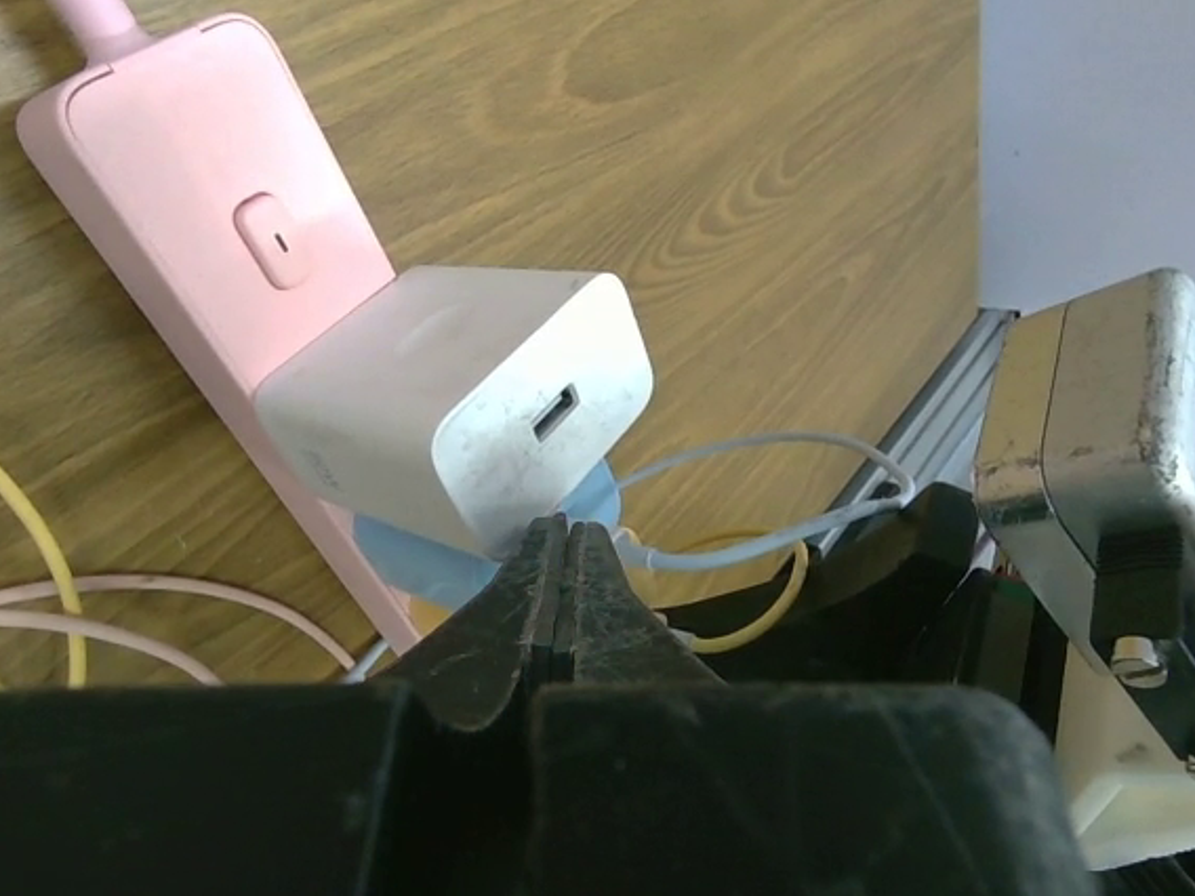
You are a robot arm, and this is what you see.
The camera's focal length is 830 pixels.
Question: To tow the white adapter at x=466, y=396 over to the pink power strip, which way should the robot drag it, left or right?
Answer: left

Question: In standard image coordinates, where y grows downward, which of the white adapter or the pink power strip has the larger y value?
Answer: the white adapter

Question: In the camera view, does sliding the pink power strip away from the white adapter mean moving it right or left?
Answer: left

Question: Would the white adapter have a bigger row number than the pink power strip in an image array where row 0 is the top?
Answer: yes

